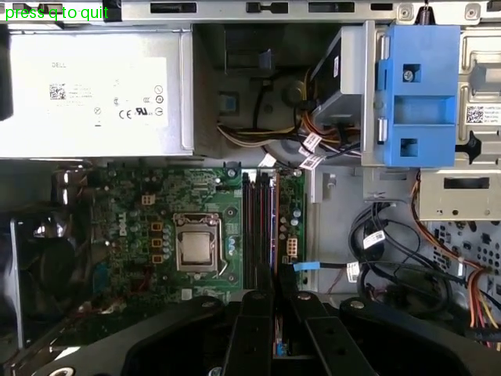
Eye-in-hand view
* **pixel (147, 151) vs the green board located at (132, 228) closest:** Pixel (147, 151)
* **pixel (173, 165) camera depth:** 34.5 cm
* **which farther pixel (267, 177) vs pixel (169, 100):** Pixel (267, 177)
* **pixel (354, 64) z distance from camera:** 18.8 cm
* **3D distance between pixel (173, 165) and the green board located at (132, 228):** 8.3 cm
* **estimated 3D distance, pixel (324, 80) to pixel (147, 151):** 14.1 cm
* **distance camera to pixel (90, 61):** 19.2 cm
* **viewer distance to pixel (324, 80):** 23.5 cm
